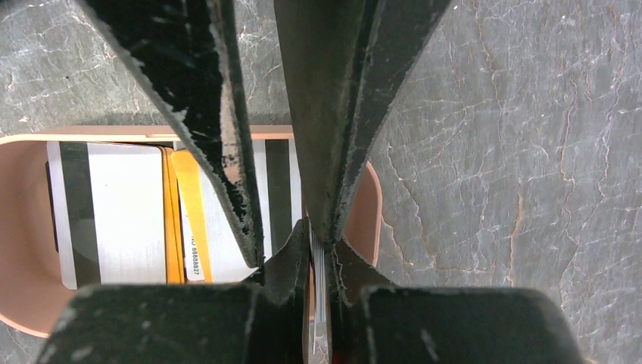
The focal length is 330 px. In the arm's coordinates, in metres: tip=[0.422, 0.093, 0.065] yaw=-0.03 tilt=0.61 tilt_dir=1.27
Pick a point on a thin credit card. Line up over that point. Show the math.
Thin credit card: at (105, 176)
Spot straight below the gripper: (300, 183)
Offset right in the picture ≈ -0.103 m
Offset up in the picture ≈ 0.014 m
Picture right, in the arm's axes = (cos(yaw), sin(yaw)) = (cos(-0.03), sin(-0.03)) = (1.000, -0.030)
Picture up, in the arm's axes = (-sin(yaw), cos(yaw)) = (0.030, 1.000)
Move = offset right × picture right + offset up × picture up = -0.103 × (1.000, -0.030) + 0.014 × (0.030, 1.000) = (-0.103, 0.017) m
Goal = tip + move = (0.422, 0.093) + (-0.103, 0.017) = (0.319, 0.110) m
Distance to move = √((-0.103)² + 0.017²) = 0.104 m
Lined up before moving (within 0.02 m)? 0.104 ≥ 0.02, so no
